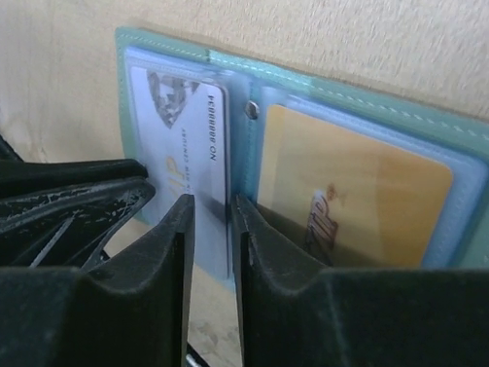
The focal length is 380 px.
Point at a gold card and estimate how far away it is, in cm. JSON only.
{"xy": [359, 200], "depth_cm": 11.4}
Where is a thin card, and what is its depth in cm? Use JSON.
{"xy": [180, 111], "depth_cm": 15.4}
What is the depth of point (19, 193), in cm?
15.8
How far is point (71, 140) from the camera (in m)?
0.264
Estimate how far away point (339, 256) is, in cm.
12.6
